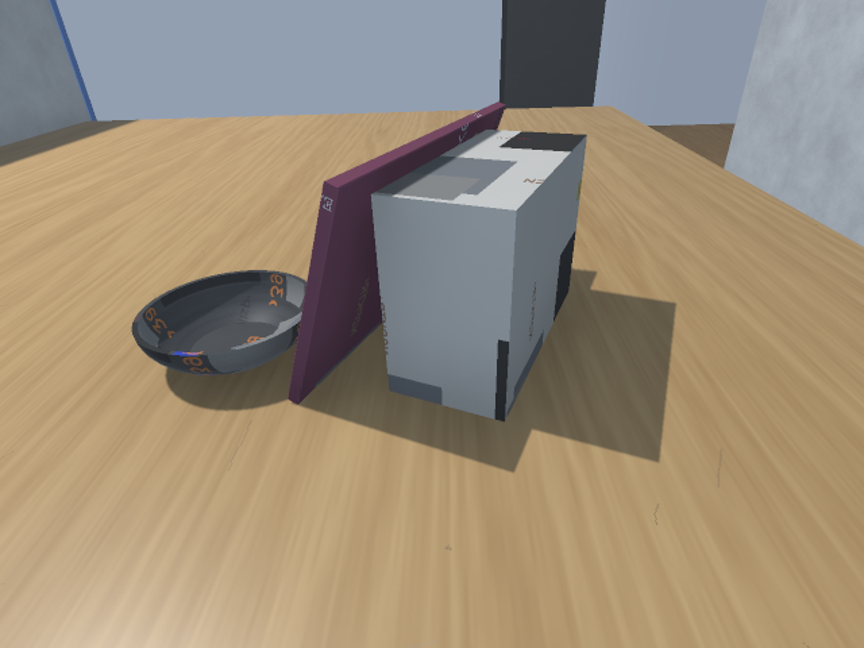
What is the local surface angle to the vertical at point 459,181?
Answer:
About 90 degrees
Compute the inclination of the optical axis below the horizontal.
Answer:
About 31 degrees
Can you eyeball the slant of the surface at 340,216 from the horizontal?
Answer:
About 71 degrees
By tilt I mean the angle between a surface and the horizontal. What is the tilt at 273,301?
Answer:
About 46 degrees
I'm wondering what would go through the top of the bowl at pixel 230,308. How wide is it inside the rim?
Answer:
About 3.2 inches
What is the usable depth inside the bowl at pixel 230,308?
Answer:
About 0.9 inches
